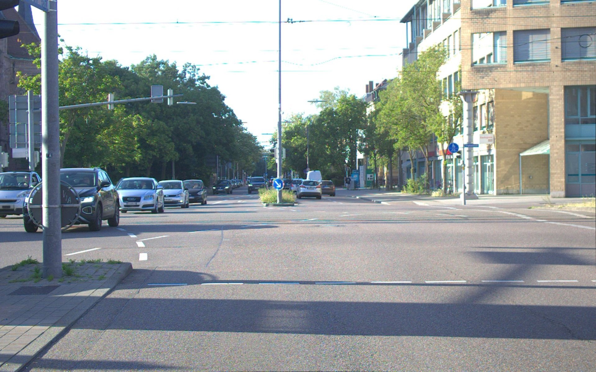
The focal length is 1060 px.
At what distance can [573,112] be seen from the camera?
64.6 meters

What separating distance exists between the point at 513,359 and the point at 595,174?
59034 mm

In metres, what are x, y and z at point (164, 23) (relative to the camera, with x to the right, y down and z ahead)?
(-3.66, -4.38, 29.56)

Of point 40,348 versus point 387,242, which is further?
point 387,242

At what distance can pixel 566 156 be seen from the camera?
6469cm

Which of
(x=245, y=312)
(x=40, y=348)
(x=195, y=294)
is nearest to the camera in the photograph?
(x=40, y=348)

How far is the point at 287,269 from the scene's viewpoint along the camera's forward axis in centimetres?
1531

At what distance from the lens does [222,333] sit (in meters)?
9.58

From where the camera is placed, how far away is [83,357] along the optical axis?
8.50 metres

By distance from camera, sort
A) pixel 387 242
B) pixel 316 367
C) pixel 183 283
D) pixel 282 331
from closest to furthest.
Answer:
pixel 316 367
pixel 282 331
pixel 183 283
pixel 387 242

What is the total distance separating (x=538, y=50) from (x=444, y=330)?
58030mm

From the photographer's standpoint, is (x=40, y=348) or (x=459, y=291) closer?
(x=40, y=348)

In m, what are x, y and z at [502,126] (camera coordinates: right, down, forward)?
(14.88, -3.98, 76.69)

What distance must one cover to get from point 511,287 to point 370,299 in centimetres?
212

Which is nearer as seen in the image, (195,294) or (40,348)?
(40,348)

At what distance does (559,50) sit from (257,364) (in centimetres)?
5979

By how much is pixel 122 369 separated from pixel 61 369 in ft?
1.51

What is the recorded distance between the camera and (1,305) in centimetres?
1160

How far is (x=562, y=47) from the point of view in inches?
2546

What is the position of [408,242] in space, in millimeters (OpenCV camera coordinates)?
(2077, 1110, 19708)

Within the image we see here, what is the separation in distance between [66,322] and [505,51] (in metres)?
58.8

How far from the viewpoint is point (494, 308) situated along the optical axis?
11.3m

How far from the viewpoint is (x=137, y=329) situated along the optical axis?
32.5 feet
